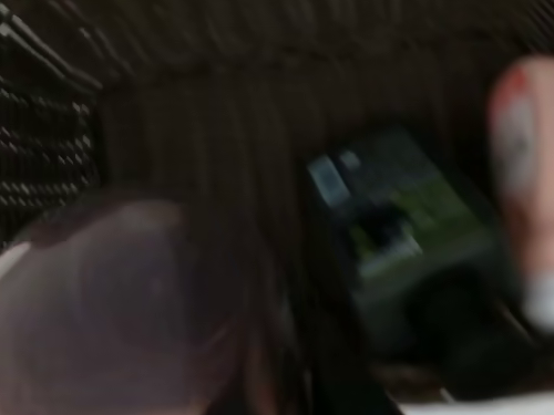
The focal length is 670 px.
The dark basket at (24, 121) lies at roughly 32.6 cm from the camera.
The distance between the lens and the pink bottle at (544, 195) is 25.9 cm.
The dark bottle at (395, 227) has a depth from the camera of 26.7 cm.
